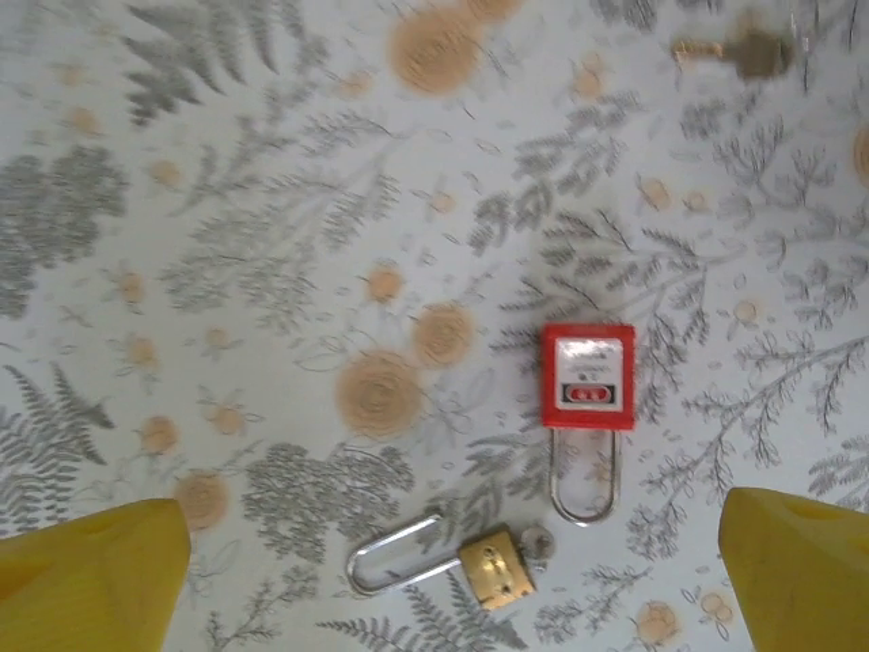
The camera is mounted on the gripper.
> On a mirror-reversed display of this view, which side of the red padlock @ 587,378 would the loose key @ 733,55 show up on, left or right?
Left.
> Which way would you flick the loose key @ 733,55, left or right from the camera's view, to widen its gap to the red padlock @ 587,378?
Right.
